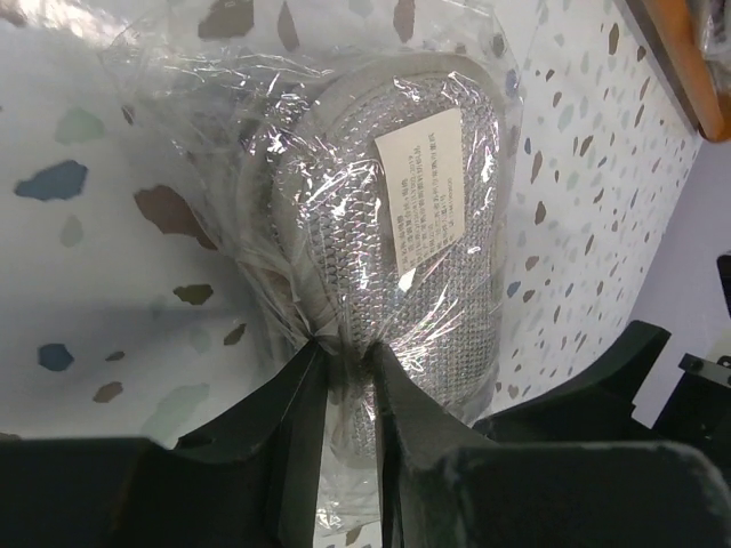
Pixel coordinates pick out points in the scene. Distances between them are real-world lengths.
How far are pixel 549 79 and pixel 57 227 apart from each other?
0.258 metres

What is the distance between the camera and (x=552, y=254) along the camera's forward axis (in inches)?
13.93

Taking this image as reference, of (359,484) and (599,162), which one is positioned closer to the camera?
(359,484)

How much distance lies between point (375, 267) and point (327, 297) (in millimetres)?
16

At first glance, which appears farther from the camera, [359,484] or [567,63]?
[567,63]

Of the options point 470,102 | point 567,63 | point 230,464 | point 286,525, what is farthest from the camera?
point 567,63

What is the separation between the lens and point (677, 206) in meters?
0.628

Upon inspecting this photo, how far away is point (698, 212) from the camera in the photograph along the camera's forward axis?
0.617 m

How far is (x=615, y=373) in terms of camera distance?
0.230 m

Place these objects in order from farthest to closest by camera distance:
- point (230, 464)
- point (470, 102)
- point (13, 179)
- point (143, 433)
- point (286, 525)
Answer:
point (143, 433) > point (470, 102) > point (13, 179) > point (286, 525) > point (230, 464)

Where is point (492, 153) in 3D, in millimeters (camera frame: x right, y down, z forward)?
(39, -40, 143)

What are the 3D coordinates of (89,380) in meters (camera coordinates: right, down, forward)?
(-0.085, 0.031, 0.132)

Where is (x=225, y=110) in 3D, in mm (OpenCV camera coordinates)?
(-44, -50, 132)

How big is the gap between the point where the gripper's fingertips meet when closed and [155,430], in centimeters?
7.4

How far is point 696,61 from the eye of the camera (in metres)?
0.364

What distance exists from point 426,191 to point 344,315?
4.3 cm

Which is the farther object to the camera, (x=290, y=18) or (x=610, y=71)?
(x=610, y=71)

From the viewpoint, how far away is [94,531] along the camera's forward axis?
3.0 cm

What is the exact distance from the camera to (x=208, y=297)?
0.496 ft

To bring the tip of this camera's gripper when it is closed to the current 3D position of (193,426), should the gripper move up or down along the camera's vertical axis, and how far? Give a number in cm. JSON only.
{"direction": "down", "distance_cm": 3.1}

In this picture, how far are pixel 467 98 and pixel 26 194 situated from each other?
118 millimetres

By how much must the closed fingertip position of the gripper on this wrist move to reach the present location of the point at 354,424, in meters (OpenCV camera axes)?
(0.002, 0.025, 0.002)

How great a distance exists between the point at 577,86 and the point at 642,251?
36.7 centimetres

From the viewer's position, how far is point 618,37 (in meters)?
0.304

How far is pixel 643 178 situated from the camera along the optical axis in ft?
1.517

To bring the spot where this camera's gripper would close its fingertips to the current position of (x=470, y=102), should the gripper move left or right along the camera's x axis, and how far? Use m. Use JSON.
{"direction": "right", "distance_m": 0.037}

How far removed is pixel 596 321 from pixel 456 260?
0.447 metres
